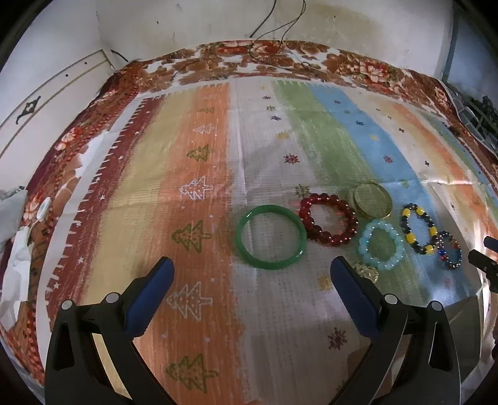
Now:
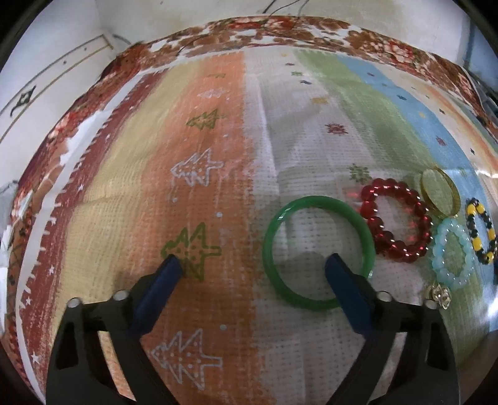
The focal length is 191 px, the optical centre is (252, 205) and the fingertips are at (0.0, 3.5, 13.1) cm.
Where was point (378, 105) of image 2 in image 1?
[332, 134]
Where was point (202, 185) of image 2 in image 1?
[200, 199]
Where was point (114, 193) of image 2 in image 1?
[136, 202]
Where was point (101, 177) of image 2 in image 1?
[122, 191]
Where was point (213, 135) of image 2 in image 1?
[206, 166]
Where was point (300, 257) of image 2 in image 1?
[258, 239]
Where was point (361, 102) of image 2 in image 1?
[317, 133]
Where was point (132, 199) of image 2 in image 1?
[150, 206]
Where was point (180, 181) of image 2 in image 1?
[186, 197]
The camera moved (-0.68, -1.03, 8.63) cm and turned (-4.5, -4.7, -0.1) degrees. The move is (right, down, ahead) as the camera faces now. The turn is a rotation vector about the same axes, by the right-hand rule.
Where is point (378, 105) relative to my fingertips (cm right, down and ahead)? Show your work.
Same point in image 1: (332, 134)
Lens distortion: too large to triangulate
Depth by eye ~ 20.2 cm
Right of the camera ~ 18.1 cm
Down from the camera ~ -14.4 cm
From the fingertips = (right, down, depth) - fingertips = (18.1, -14.4, 20.2) - (0.0, 3.5, 13.1) = (18.1, -17.9, 7.1) cm
Between the fingers? no
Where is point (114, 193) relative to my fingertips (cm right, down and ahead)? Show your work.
Same point in image 1: (136, 202)
Lens distortion: too large to triangulate
Depth by eye ~ 14.4 cm
Right of the camera ~ -12.8 cm
Down from the camera ~ -1.1 cm
From the fingertips = (right, down, depth) - fingertips = (-12.8, -1.1, 14.4) - (0.0, 3.5, 13.1) = (-12.8, -4.6, 1.3) cm
Between the fingers? no
